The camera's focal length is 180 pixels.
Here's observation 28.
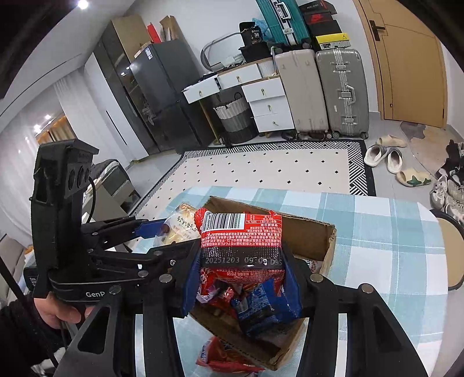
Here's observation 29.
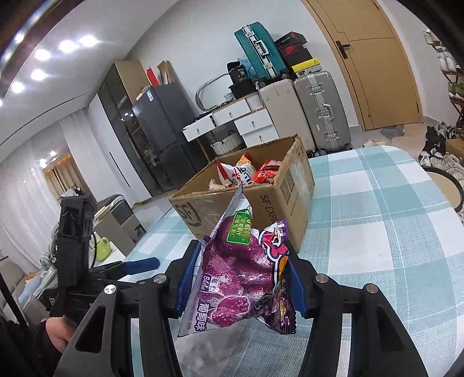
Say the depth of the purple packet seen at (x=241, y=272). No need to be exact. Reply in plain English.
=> The purple packet seen at (x=241, y=272) has a depth from the camera of 0.09 meters.
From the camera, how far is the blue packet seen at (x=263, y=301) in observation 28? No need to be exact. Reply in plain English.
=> The blue packet seen at (x=263, y=301) in observation 28 lies at roughly 0.17 meters from the camera.
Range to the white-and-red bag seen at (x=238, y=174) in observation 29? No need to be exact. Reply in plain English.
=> The camera sees the white-and-red bag seen at (x=238, y=174) in observation 29 at a depth of 0.28 meters.
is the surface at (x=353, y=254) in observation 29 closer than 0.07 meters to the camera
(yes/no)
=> no
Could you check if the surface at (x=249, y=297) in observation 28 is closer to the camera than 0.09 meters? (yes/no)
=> no
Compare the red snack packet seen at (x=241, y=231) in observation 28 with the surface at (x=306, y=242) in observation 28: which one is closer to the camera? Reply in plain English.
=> Of the red snack packet seen at (x=241, y=231) in observation 28 and the surface at (x=306, y=242) in observation 28, nearest the camera position is the red snack packet seen at (x=241, y=231) in observation 28.
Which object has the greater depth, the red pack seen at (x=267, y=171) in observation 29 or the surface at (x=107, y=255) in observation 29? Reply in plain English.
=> As for the red pack seen at (x=267, y=171) in observation 29 and the surface at (x=107, y=255) in observation 29, the farther away is the surface at (x=107, y=255) in observation 29.
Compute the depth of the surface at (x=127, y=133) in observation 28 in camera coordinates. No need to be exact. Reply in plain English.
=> The camera sees the surface at (x=127, y=133) in observation 28 at a depth of 2.50 meters.
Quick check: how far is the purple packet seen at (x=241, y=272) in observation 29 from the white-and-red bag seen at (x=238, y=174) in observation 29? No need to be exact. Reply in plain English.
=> In the real scene, the purple packet seen at (x=241, y=272) in observation 29 and the white-and-red bag seen at (x=238, y=174) in observation 29 are separated by 0.21 meters, point to point.
